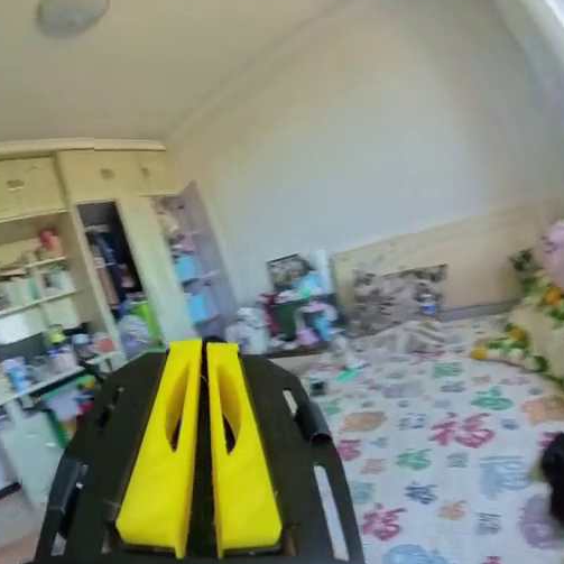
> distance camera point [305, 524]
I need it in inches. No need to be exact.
2 inches
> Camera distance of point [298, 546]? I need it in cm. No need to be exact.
5 centimetres
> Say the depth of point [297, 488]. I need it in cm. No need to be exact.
6 centimetres
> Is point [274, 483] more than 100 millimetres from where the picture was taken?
nope
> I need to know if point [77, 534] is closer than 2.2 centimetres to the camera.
nope
